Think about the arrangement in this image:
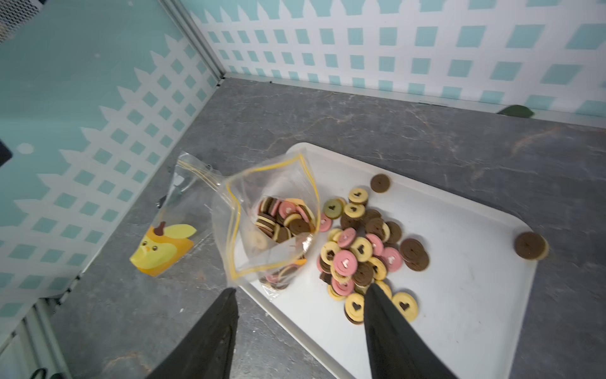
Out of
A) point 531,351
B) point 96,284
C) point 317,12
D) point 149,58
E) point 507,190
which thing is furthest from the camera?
point 149,58

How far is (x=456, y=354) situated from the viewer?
0.795 ft

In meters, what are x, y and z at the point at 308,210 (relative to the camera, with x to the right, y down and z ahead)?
(0.017, 0.040, 0.329)

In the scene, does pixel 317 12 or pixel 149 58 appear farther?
pixel 149 58

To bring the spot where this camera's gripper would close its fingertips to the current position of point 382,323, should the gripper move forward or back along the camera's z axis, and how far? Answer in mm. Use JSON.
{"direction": "back", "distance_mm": 18}

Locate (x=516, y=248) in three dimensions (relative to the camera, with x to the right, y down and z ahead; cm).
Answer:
(26.8, 7.4, 25.9)

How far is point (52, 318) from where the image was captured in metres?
0.464

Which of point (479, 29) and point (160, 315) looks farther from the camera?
point (160, 315)

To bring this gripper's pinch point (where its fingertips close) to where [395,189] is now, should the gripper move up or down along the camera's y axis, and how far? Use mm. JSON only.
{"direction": "up", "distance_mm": 41}

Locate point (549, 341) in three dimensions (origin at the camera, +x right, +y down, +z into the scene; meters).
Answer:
(0.268, 0.157, 0.226)

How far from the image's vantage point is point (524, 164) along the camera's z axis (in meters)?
0.304

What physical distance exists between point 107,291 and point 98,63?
0.468 m

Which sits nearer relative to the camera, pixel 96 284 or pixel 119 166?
pixel 96 284

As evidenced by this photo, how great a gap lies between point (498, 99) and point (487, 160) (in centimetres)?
14.1

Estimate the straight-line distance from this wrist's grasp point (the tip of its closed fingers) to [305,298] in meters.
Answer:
0.250

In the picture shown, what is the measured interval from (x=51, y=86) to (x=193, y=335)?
63.4 centimetres

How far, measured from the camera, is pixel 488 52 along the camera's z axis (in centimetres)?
33.5

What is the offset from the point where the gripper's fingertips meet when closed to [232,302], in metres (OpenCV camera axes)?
(-0.028, -0.003, -0.005)

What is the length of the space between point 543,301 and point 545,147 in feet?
0.659

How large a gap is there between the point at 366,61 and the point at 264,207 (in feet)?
1.167

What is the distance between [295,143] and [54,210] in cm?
57.0

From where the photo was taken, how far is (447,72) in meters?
0.388

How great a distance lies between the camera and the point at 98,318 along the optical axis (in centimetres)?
42.6

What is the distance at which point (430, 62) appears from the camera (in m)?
0.389

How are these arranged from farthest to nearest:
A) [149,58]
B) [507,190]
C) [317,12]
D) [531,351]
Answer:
[149,58], [317,12], [507,190], [531,351]

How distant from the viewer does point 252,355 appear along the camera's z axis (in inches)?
12.23

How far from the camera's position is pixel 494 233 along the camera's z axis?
27.8 cm
